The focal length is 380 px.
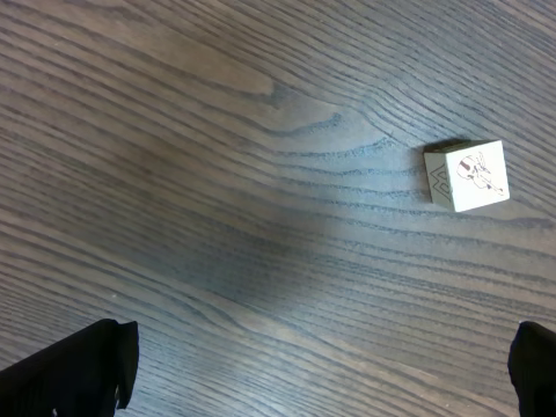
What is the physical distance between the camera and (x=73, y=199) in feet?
0.693

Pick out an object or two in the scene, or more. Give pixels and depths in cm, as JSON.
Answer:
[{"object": "whitish cube", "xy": [467, 175], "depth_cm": 18.1}]

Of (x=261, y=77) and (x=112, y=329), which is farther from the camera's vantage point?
(x=261, y=77)

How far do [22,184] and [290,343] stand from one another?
0.171 metres

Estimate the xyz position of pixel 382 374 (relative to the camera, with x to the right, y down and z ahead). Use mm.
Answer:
(66, 104, 229)

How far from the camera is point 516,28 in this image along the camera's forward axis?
0.200 metres

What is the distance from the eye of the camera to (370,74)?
0.203 metres

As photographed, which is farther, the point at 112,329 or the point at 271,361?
the point at 271,361

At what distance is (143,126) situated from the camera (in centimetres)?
20.6

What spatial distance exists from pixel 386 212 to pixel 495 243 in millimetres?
72

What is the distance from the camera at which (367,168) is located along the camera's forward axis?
0.210 meters

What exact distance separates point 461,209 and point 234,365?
0.516 ft

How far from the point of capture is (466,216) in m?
0.215

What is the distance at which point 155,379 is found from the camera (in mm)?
227

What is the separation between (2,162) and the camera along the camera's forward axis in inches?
8.19

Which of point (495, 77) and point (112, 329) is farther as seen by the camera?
point (495, 77)

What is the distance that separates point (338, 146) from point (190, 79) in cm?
8.7

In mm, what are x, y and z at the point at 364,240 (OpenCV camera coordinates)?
(51, 19, 216)
